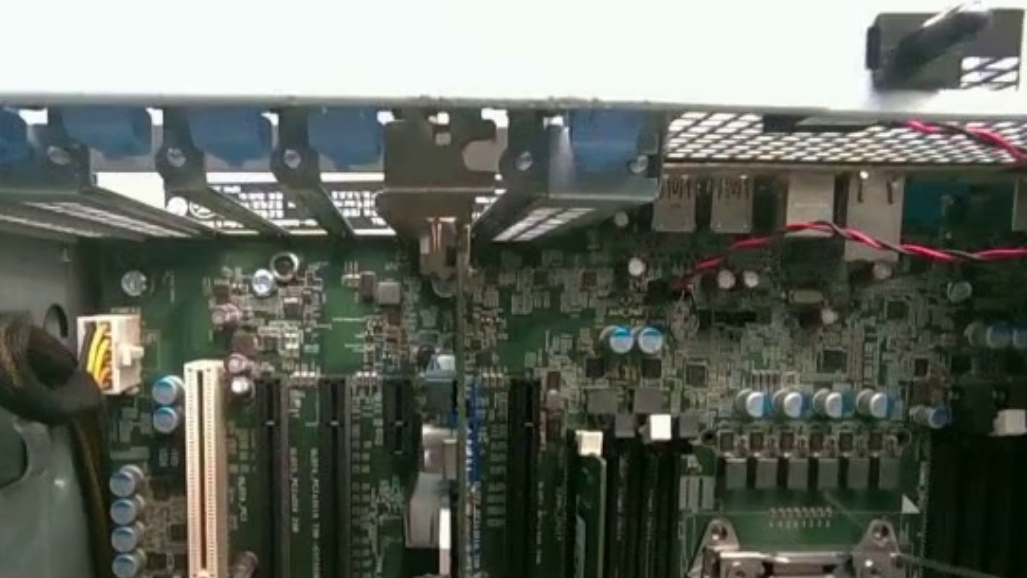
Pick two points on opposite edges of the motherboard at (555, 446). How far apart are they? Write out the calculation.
Physical size ≈ 27.4 cm
Edge pixels: (108, 420), (927, 469)
Apparent size = √((927 − 108)² + (469 − 420)²) = 820 px
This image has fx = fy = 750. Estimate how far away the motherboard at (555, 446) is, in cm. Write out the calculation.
Distance from the camera = focal length × physical size ÷ apparent size = 750 × 27.4 ÷ 820 = 25.1 cm
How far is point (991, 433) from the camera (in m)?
0.236
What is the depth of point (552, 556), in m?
0.249
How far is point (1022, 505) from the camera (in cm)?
24.9
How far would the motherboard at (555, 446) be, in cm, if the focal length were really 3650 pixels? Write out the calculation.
Distance from the camera = focal length × physical size ÷ apparent size = 3650 × 27.4 ÷ 820 = 122.0 cm
